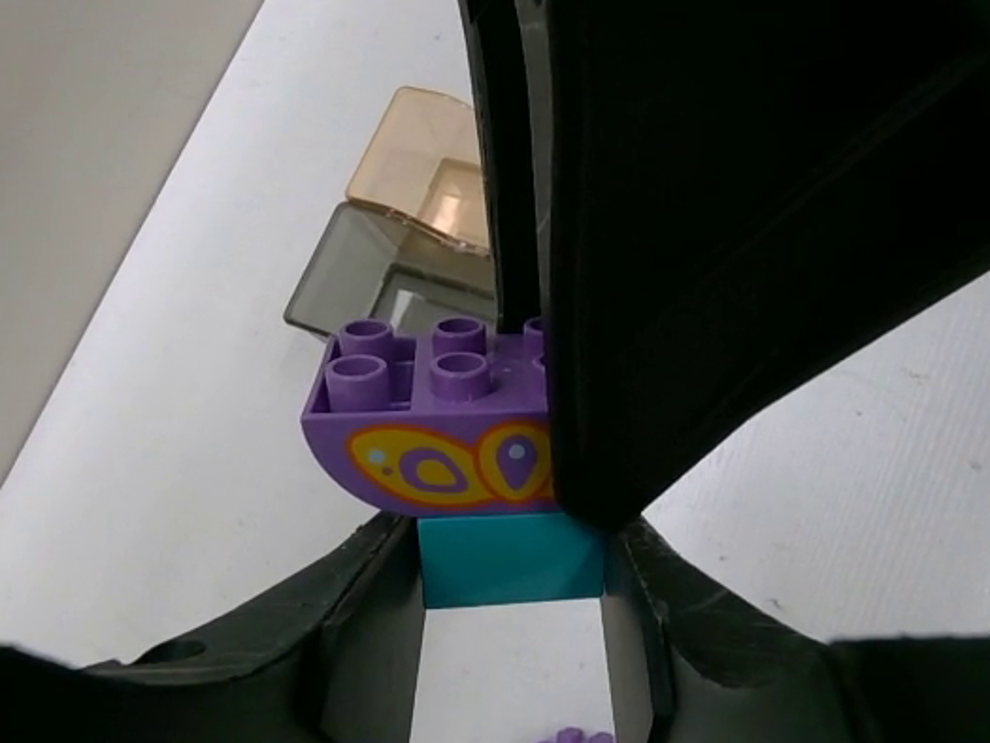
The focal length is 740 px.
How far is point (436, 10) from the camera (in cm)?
53.7
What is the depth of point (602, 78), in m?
0.074
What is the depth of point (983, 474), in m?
0.361
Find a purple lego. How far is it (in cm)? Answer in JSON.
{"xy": [429, 425], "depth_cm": 11.0}
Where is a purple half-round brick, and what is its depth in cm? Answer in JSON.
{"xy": [462, 372], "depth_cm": 11.1}
